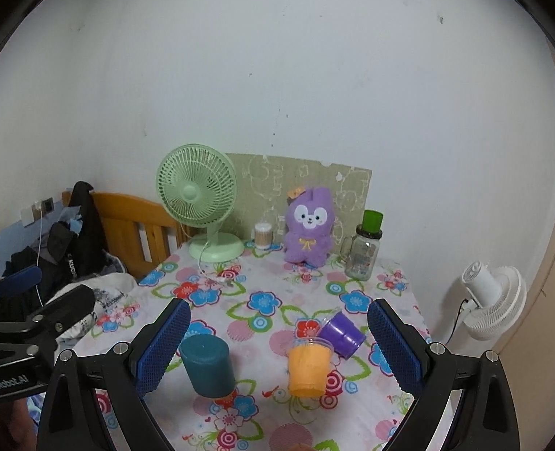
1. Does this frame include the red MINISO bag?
No
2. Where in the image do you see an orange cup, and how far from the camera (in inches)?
x=308, y=365, 10.6 inches
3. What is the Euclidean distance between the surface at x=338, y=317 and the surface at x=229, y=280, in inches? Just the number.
11.5
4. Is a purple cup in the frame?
Yes
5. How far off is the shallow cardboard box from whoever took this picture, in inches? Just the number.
Not in frame
